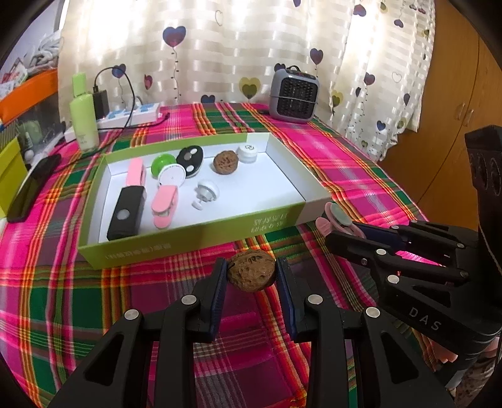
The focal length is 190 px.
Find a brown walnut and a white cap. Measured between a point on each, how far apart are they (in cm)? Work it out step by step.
Brown walnut: at (251, 273), depth ≈ 10.4 cm
White cap: at (248, 154), depth ≈ 25.2 cm
Difference in the image plane ≈ 11.3 cm
Depth difference = 25.2 - 10.4 = 14.8 cm
Straight-line distance = √(difference in the image plane² + depth difference²) = √(11.3² + 14.8²) = 18.6 cm
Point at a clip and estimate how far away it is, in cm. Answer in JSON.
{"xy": [334, 217], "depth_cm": 13.8}
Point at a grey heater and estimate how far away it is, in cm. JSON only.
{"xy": [292, 94], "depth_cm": 37.7}
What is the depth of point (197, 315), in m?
0.07
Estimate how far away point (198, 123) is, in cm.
35.7
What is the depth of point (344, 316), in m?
0.07
